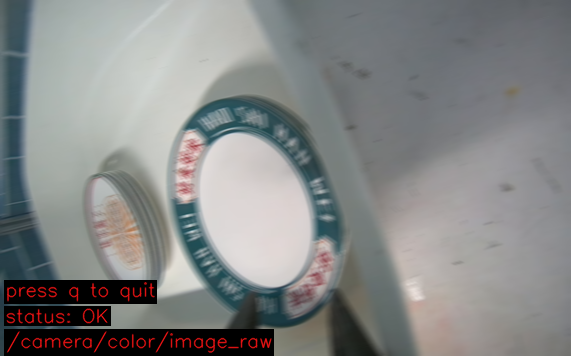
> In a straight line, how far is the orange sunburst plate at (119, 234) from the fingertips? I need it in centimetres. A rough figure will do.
34 cm.
